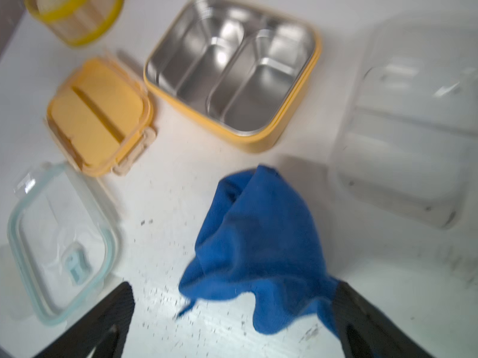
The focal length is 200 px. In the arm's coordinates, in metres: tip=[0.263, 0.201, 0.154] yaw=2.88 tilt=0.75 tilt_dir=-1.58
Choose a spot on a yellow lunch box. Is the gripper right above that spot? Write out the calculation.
Yellow lunch box: pixel (235, 67)
Going straight down, the gripper lands at: (261, 257)
Error right in the image ≈ -0.028 m
Error up in the image ≈ 0.237 m
Image right, in the arm's axes = (cos(yaw), sin(yaw)) = (cos(2.88), sin(2.88)) = (-0.966, 0.259)
Image up, in the arm's axes = (-sin(yaw), cos(yaw)) = (-0.259, -0.966)
Move = error right · image right + error up · image up = -0.028 · (-0.966, 0.259) + 0.237 · (-0.259, -0.966) = (-0.034, -0.236) m
Goal = tip + move = (0.263, 0.201) + (-0.034, -0.236) = (0.229, -0.035) m
Length of the move = √((-0.034)² + (-0.236)²) = 0.238 m
Lined up (within 0.02 m)? 0.238 ≥ 0.02, so no
